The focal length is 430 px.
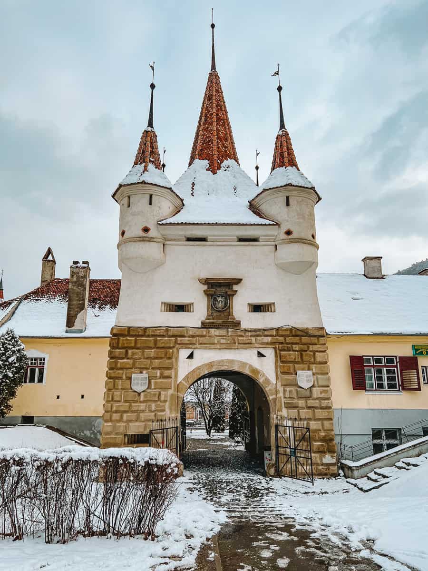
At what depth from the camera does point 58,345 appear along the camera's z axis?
2036 centimetres

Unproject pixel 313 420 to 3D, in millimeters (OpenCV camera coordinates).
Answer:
(3214, 4386, 13805)

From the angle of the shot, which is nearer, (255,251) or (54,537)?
(54,537)

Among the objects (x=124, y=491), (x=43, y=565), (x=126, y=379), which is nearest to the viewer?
(x=43, y=565)

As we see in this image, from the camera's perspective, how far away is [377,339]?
16.8m

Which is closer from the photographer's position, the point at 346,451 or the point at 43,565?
the point at 43,565

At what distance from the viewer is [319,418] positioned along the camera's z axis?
13844mm

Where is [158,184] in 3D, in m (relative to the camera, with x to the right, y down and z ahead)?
(-2.02, -3.64, 15.41)

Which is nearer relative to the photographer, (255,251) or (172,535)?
(172,535)

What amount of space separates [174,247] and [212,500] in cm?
835

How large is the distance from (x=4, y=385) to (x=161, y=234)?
942 cm

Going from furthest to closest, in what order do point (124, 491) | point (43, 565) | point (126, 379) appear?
point (126, 379)
point (124, 491)
point (43, 565)

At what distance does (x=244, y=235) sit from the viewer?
1543cm

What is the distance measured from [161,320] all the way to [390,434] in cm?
960

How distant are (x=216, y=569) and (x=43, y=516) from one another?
2723 millimetres

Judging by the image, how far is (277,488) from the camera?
11.8 m

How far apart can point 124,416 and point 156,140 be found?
11.0m

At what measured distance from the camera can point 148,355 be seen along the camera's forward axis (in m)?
14.0

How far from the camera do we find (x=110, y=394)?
44.7 feet

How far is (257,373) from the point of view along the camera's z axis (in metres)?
14.2

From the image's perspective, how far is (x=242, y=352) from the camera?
14.4 metres

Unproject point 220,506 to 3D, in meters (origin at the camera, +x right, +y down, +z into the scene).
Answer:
(0.15, 5.00, 9.66)

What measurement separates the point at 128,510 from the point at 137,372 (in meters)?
7.24
